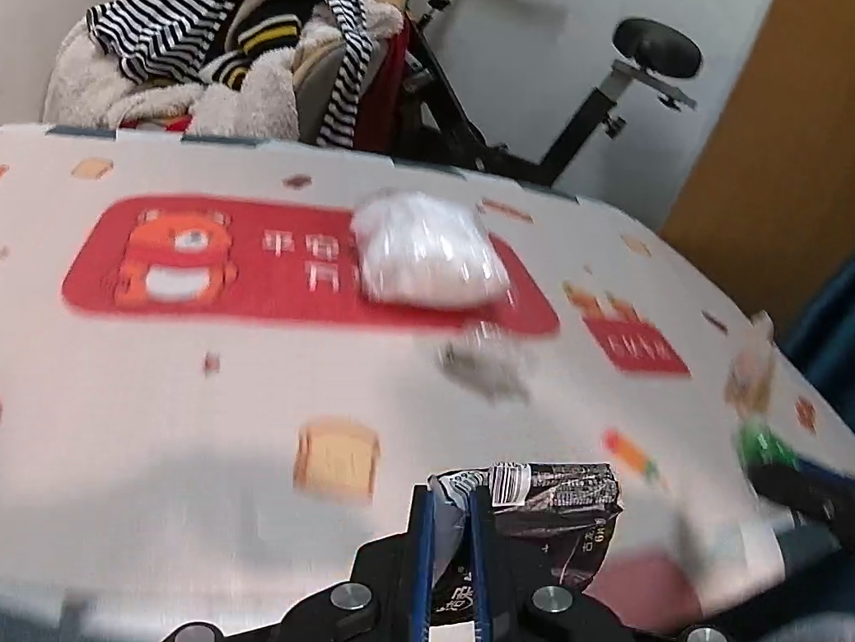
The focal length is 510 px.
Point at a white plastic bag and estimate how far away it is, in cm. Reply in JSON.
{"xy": [427, 254], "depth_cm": 33.2}
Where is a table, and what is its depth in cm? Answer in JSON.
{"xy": [121, 381], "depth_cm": 23.2}
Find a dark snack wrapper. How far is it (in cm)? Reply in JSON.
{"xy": [553, 517], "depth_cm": 13.7}
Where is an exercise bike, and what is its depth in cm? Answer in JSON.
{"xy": [577, 133], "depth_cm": 101.5}
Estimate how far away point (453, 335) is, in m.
0.352
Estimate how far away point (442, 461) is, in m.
0.265
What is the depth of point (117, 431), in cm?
21.1
